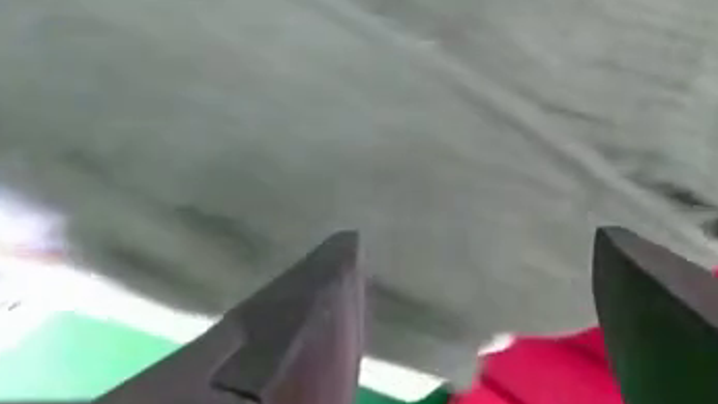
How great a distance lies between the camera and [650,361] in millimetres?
82

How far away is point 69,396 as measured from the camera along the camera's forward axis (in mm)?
244

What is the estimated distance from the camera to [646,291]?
0.082 metres

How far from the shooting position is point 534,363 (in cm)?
27.2

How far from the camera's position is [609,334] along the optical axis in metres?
0.095

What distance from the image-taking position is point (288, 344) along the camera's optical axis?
0.068 metres

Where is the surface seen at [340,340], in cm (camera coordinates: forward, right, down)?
(8.7, -0.2, 1.8)

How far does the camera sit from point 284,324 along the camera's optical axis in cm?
7.2

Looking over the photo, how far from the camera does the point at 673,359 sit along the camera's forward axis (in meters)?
0.076

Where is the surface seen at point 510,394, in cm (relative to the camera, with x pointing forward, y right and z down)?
(28.2, 6.4, 8.0)

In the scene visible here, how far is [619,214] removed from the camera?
0.668ft

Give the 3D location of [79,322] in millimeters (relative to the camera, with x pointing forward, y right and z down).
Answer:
(239, -95, 41)
